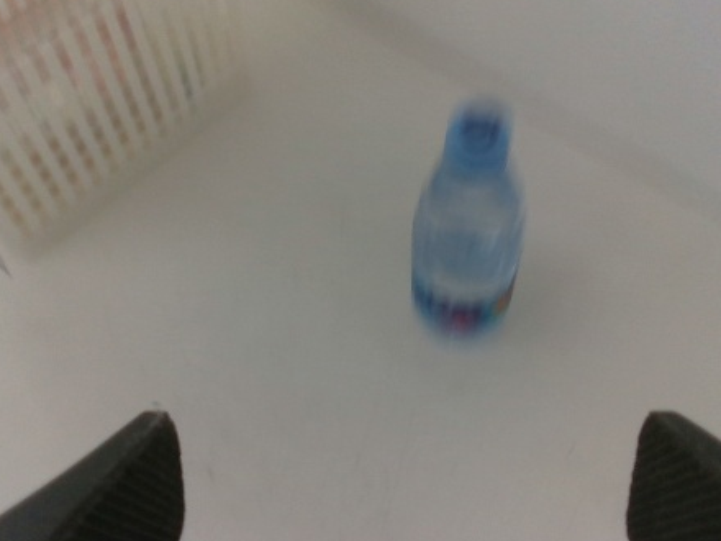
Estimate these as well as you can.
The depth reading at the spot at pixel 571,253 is 54.5 cm.
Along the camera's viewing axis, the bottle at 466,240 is 40.0 cm out.
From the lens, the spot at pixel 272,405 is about 47.2 cm away.
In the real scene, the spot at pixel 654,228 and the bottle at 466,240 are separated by 22.3 cm, point to point.
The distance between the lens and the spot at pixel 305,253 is 53.5 cm.
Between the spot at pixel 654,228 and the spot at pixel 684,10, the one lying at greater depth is the spot at pixel 654,228.
